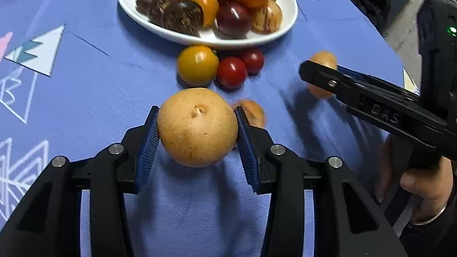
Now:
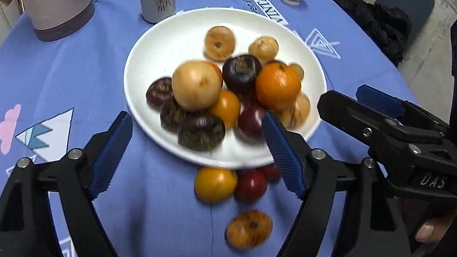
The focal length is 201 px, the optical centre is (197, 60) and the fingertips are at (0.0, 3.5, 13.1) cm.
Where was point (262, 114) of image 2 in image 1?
[237, 8]
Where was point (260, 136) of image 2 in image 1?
[237, 30]
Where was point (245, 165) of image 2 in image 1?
[225, 43]
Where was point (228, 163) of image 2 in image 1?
[208, 40]
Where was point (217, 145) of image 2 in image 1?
[198, 30]
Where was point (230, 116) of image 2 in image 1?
[209, 9]
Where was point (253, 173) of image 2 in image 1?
[232, 59]
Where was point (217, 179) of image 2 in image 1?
[199, 53]
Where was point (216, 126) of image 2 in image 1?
[195, 8]
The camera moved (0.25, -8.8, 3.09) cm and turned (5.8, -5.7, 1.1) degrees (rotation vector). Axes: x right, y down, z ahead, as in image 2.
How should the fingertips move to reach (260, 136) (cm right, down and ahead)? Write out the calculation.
Match in image 1: (237, 30)
Lens distortion: too large to triangulate
Estimated depth ≈ 17.6 cm
Right of the camera ≈ 6.0 cm
Down from the camera ≈ 7.3 cm
From the fingertips = (right, down, depth) - fingertips = (6.0, 7.3, 17.6) - (0.0, 3.5, 13.1) = (6.0, 3.8, 4.5) cm
Is that point where the fingertips would close? no
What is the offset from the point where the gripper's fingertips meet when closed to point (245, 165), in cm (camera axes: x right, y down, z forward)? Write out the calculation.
Match in image 1: (225, 43)
Lens distortion: too large to triangulate
Estimated depth ≈ 15.1 cm
Right of the camera ≈ 4.1 cm
Down from the camera ≈ 9.0 cm
From the fingertips = (right, down, depth) - fingertips = (4.1, 9.0, 15.1) - (0.0, 3.5, 13.1) = (4.1, 5.5, 2.0) cm
Is that point where the fingertips would close? no
